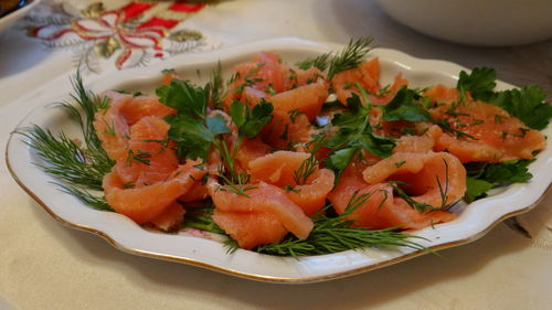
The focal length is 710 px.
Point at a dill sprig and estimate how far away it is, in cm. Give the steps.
Location: (339, 236)
Edge pixels: (255, 249), (423, 238)
Size in the image = √((423 − 255)² + (249 − 238)²) = 168 px
Real size ≈ 8.4 cm
Depth = focal length × real size ÷ size in the image = 710 × 8.4 ÷ 168 = 35.5 cm
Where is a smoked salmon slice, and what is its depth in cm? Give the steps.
Location: (380, 205)
Edge pixels: (330, 192), (455, 217)
Size in the image = √((455 − 330)² + (217 − 192)²) = 127 px
Real size ≈ 6.5 cm
Depth = focal length × real size ÷ size in the image = 710 × 6.5 ÷ 127 = 36.3 cm
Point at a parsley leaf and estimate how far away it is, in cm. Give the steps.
Location: (191, 118)
Edge pixels: (176, 79), (205, 158)
Size in the image = √((205 − 176)² + (158 − 79)²) = 84 px
Real size ≈ 4.7 cm
Depth = focal length × real size ÷ size in the image = 710 × 4.7 ÷ 84 = 39.7 cm
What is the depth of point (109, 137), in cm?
41.3
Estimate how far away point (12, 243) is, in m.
0.38
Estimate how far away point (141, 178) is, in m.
0.39
